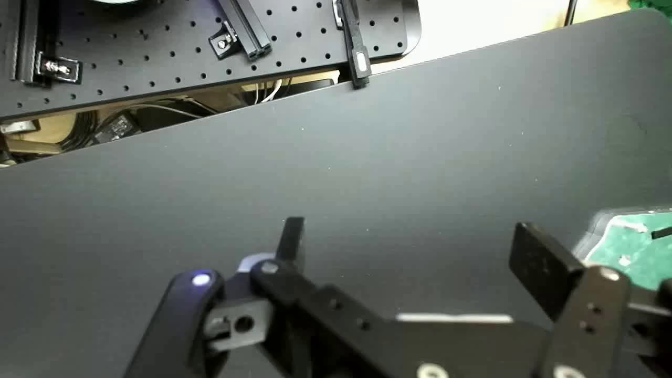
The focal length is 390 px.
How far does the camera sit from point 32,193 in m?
0.465

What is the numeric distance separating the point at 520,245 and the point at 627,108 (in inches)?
19.69

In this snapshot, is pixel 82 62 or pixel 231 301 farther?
pixel 82 62

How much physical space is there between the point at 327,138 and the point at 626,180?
41.2cm

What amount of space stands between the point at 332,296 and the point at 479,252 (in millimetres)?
467

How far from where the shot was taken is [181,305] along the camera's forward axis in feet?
0.316

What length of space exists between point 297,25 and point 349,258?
0.979 feet

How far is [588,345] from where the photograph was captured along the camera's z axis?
7.7cm

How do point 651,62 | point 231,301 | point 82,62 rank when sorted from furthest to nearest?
point 651,62 → point 82,62 → point 231,301

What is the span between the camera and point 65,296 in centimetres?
47.8

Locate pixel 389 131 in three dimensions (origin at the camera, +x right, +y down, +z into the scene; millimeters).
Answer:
(65, -76, 492)

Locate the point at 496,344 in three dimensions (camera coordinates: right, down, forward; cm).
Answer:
(3.6, 3.5, 8.8)

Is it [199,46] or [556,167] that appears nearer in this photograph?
[199,46]

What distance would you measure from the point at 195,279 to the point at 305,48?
16.44 inches

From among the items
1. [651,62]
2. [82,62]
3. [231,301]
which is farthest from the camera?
[651,62]

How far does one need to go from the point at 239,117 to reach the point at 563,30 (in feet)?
1.416

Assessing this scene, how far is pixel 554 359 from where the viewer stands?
0.239 ft

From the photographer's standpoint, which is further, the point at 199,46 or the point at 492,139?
the point at 492,139

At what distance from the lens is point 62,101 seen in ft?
1.498

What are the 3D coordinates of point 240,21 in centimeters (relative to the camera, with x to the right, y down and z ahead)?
(-11.5, -19.9, 45.2)

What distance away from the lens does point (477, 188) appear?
1.671 feet

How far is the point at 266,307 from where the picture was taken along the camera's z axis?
0.110m

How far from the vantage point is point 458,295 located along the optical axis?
520mm
